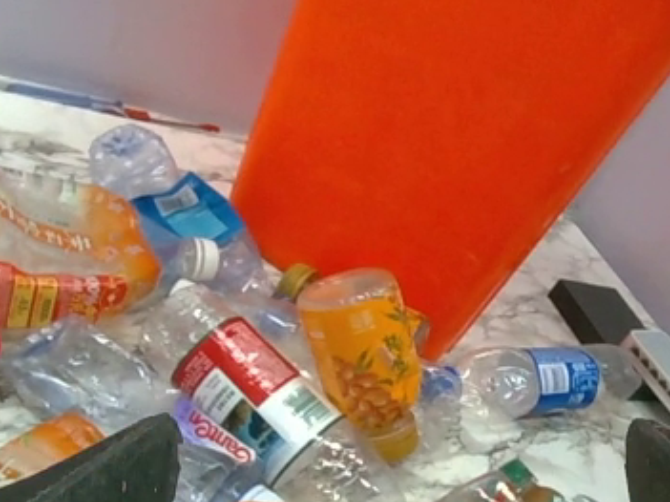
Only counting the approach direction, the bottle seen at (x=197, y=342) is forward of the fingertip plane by 0.203 m.
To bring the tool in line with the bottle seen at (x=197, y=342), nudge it left.
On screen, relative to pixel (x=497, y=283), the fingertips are lower.
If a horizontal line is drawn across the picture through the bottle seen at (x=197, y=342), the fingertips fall below it.
